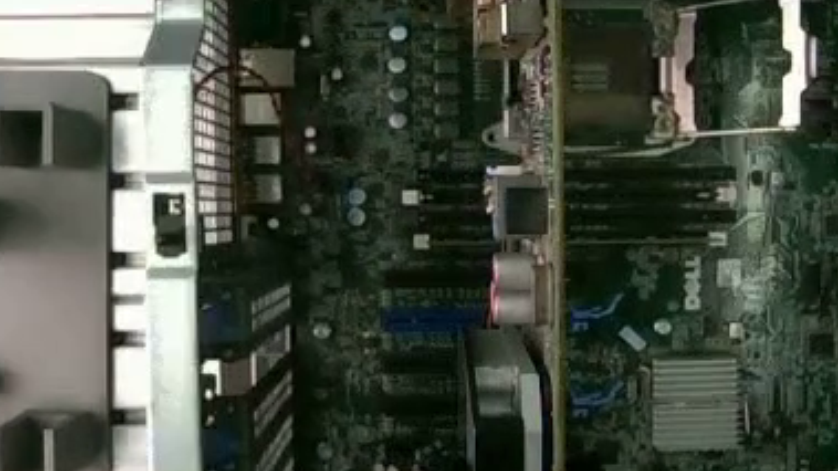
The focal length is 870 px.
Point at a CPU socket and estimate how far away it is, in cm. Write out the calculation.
Pixel: (615, 85)
Opposite edges: (610, 25), (610, 144)
Size in pixels = 144 - 25 = 119 px
Physical size ≈ 5.7 cm
Distance = focal length · physical size / size in pixels = 870 · 5.7 / 119 = 41.7 cm
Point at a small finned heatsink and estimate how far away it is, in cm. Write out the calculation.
Pixel: (697, 403)
Opposite edges: (697, 357), (697, 452)
Size in pixels = 452 - 357 = 95 px
Physical size ≈ 4.6 cm
Distance = focal length · physical size / size in pixels = 870 · 4.6 / 95 = 42.1 cm
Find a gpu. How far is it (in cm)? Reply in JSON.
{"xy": [509, 419], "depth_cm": 13.3}
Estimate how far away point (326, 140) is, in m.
0.414
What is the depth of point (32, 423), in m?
0.418
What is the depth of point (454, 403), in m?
0.420
